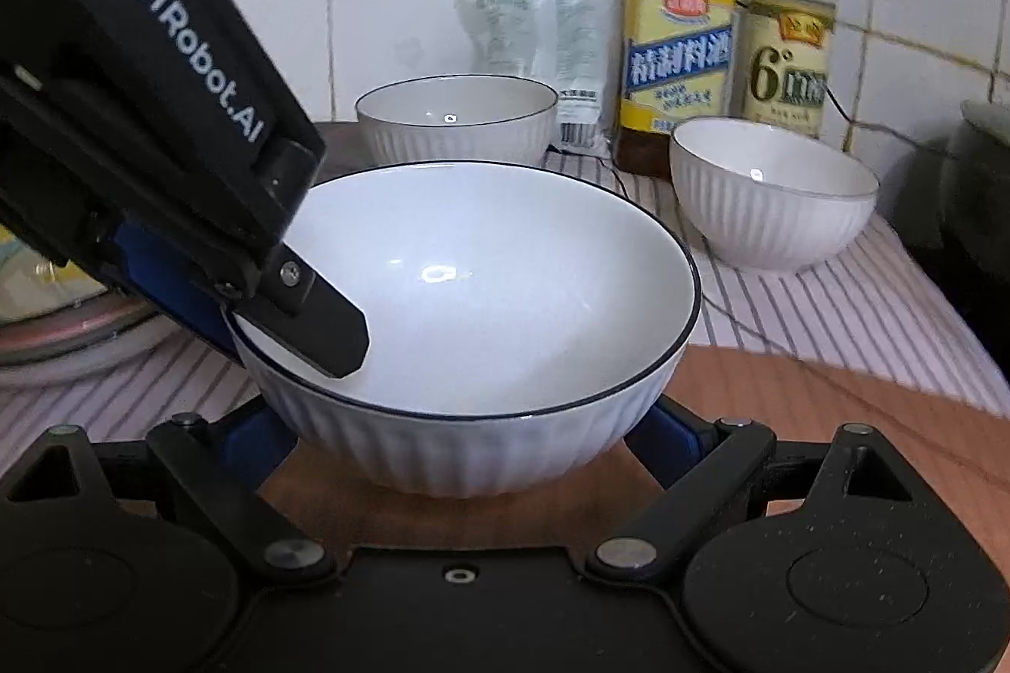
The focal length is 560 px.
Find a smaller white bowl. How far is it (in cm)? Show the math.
Position in the image: (407, 134)
Opposite edges: (358, 119), (555, 119)
Span in pixels = 555 - 358 = 197 px
Physical span ≈ 10.8 cm
Distance from the camera = focal length · physical span / span in pixels = 560 · 10.8 / 197 = 30.7 cm
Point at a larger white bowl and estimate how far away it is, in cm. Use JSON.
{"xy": [533, 311], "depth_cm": 16.5}
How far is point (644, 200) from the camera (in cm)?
34.0
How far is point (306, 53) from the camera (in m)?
0.471
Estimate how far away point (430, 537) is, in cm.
14.4
